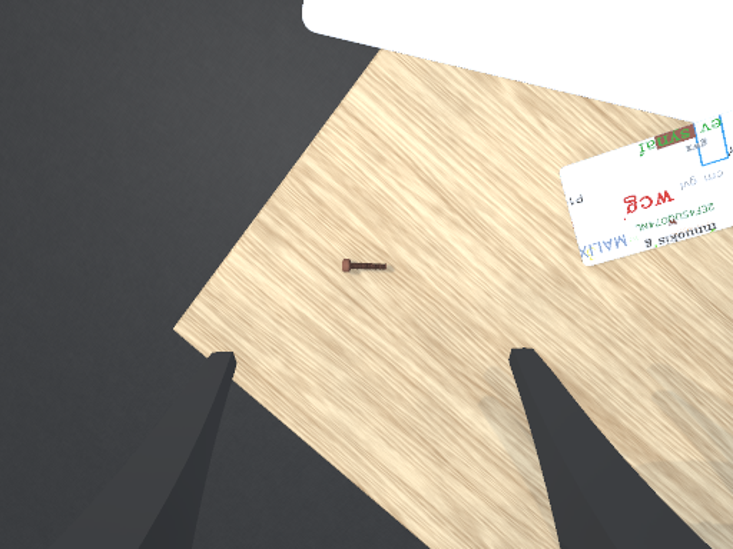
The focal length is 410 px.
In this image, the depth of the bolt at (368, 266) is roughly 232 millimeters.
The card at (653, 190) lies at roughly 205 millimeters from the camera.
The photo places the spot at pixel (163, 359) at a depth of 1242 millimeters.
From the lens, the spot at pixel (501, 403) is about 241 millimeters away.
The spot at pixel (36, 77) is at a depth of 1125 millimeters.
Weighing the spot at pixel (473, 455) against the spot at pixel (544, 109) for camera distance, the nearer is the spot at pixel (544, 109).
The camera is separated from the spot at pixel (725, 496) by 231 millimeters.
